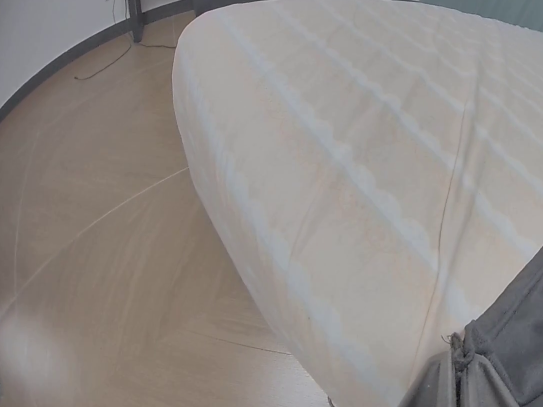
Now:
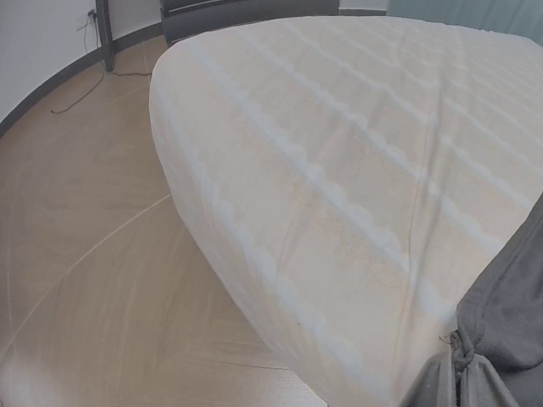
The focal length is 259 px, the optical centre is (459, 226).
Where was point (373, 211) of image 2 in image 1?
[402, 200]
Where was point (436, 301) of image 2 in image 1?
[464, 306]
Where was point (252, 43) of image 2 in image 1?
[283, 16]
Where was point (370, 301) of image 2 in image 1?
[392, 300]
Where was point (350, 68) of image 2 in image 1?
[384, 49]
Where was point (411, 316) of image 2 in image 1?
[436, 320]
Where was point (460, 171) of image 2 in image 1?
[496, 166]
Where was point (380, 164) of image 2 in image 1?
[412, 150]
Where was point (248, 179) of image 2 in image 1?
[267, 153]
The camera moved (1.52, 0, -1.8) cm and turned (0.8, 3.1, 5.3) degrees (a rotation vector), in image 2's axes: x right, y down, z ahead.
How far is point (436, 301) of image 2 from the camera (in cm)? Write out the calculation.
Same point in image 1: (464, 306)
Lens distortion: small
With the camera's turn undone = (464, 306) rotated by (-0.8, -3.1, -5.3) degrees = (458, 310)
Disparity in x = 458 − 436 = 22 px
Pixels from centre = 458 − 459 = -1 px
Depth = (focal length × move right − pixels from centre × move ahead) / disparity = (259 × 1.52 − (-1) × (-1.8)) / 22 = (393.68 − 1.8) / 22 = 391.88 / 22 = 17.8 cm
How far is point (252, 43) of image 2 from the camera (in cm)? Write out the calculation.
Same point in image 1: (283, 16)
Lens distortion: too large to triangulate
Estimated depth ≈ 25.8 cm
